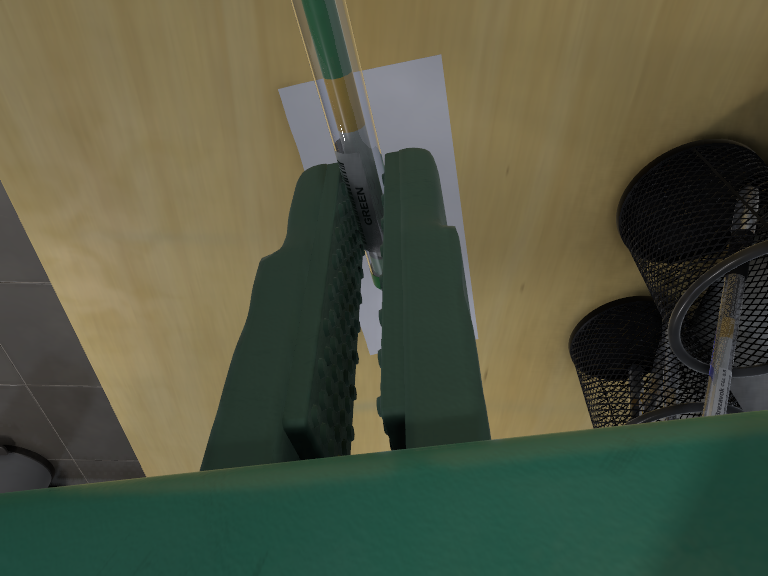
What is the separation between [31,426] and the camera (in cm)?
175.9

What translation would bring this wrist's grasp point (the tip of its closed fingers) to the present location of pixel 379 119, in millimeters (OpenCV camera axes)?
(0, -56, 148)

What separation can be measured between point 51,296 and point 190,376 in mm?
1180

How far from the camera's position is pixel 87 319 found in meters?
0.389

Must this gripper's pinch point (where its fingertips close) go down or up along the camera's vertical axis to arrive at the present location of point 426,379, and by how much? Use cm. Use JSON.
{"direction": "down", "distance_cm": 4.4}

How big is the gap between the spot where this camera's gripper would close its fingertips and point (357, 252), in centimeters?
3.3

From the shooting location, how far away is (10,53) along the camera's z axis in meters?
0.269

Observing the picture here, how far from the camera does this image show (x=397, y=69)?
273 mm

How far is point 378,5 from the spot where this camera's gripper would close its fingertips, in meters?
0.149

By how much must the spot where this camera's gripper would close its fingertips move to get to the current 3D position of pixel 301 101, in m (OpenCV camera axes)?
(-0.040, -0.063, 0.141)

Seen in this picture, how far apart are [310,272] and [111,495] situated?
1.93 inches

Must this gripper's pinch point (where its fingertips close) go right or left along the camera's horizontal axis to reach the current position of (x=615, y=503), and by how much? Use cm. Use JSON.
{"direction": "right", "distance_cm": 2.0}

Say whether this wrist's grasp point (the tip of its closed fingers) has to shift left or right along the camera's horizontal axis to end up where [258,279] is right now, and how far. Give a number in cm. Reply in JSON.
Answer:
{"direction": "left", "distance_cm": 1.9}

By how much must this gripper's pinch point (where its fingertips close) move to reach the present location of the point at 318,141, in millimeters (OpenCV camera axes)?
(-33, -47, 156)

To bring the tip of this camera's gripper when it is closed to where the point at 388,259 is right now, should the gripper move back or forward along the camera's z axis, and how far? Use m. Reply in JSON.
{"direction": "back", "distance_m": 0.050}

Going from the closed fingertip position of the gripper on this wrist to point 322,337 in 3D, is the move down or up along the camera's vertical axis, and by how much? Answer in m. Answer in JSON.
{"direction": "down", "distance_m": 0.040}

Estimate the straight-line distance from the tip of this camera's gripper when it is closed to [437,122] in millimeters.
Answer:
162

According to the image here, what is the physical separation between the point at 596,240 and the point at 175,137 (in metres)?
0.254

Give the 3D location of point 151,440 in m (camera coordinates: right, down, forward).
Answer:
(-0.206, 0.135, 0.488)

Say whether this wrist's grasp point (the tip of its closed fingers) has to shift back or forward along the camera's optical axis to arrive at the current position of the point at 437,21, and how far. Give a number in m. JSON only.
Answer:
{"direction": "forward", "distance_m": 0.116}
